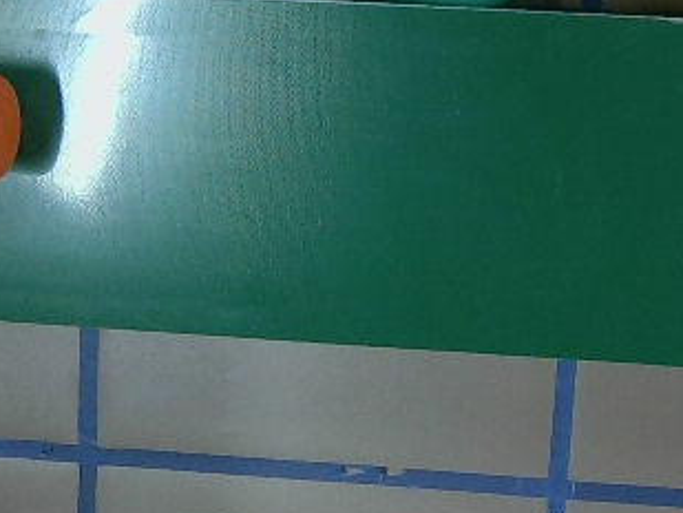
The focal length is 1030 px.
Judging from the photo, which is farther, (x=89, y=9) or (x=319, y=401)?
(x=319, y=401)

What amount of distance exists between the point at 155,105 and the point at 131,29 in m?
0.034

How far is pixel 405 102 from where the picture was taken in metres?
0.435

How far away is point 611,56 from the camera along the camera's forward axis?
416mm

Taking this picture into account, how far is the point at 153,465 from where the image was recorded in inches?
22.20

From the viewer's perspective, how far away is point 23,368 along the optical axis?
566mm

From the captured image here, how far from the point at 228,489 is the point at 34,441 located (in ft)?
0.347

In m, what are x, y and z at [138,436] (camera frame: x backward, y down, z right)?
(-0.563, 0.093, -0.105)

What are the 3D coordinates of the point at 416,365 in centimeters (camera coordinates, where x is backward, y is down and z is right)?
(-53.0, 5.6, 3.9)

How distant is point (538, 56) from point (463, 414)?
0.652 feet

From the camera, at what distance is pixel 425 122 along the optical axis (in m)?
0.435

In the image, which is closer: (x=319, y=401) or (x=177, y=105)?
(x=177, y=105)

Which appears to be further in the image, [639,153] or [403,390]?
[403,390]

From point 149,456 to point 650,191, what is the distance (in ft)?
0.981

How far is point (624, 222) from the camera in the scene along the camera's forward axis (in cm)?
42.7

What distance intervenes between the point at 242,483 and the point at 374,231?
0.182 m

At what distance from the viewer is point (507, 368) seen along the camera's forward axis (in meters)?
0.523

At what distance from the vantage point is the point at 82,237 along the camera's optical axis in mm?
470

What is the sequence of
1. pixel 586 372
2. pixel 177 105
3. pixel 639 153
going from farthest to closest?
pixel 586 372 → pixel 177 105 → pixel 639 153

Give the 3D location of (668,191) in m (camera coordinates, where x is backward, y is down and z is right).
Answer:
(-0.422, -0.027, 0.138)

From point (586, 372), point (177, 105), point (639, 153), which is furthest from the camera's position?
point (586, 372)

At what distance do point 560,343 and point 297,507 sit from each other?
0.187 metres

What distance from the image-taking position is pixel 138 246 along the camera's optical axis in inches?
18.35
